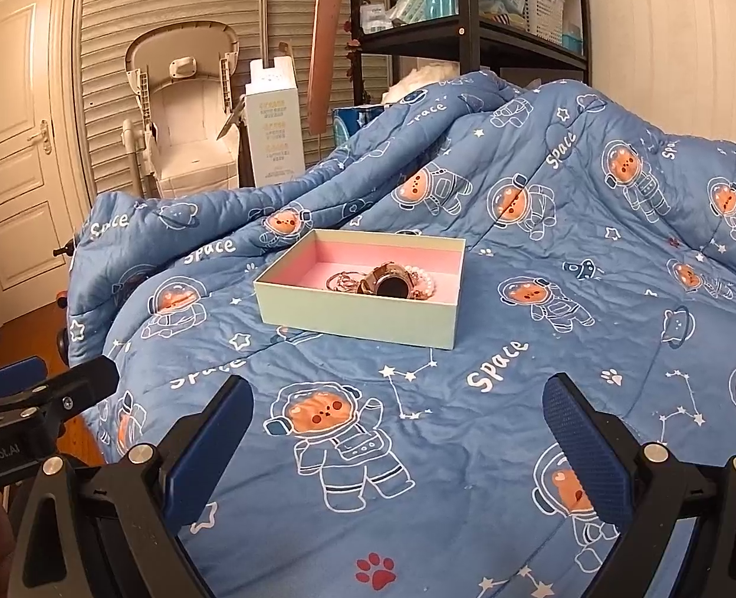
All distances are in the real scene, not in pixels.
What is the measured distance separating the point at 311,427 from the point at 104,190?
152.9 centimetres

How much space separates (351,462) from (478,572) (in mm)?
108

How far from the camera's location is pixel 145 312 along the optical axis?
0.375m

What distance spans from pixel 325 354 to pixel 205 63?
1.416m

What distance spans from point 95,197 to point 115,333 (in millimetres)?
1287

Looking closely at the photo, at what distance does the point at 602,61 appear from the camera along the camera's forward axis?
96.6cm

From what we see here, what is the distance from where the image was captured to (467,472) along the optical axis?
0.211 meters

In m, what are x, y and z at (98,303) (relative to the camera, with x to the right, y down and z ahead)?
(-0.359, 0.014, 0.385)

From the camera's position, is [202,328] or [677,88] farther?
[677,88]

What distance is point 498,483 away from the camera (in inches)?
7.90

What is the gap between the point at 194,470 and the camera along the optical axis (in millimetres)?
71

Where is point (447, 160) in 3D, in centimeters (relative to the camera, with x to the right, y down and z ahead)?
(11.2, -19.9, 48.5)

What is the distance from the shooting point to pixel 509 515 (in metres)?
0.177

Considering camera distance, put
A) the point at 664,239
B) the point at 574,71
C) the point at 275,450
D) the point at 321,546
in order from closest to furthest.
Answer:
the point at 321,546 < the point at 275,450 < the point at 664,239 < the point at 574,71

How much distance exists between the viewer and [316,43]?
2.468 ft

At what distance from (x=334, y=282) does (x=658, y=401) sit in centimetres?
37.4

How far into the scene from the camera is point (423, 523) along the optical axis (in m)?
0.179

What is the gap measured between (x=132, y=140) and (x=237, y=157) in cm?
44.6

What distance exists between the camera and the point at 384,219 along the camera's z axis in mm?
526

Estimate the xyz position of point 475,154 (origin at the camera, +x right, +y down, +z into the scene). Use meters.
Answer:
(0.151, -0.204, 0.469)

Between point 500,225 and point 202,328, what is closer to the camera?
point 202,328

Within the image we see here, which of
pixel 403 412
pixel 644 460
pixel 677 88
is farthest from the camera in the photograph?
pixel 677 88

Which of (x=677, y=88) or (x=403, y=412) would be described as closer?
(x=403, y=412)
